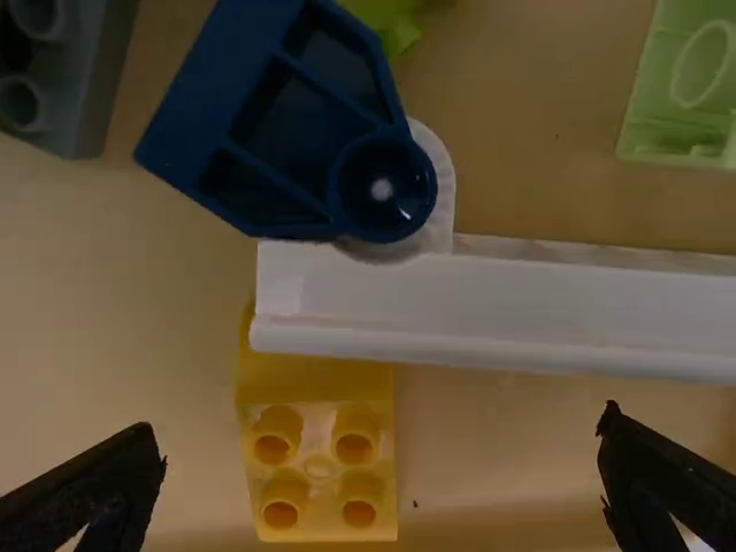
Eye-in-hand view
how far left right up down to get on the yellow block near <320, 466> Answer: About 1.3 centimetres left and 0.5 centimetres down.
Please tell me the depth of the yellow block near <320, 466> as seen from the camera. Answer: Maybe 9.5 centimetres.
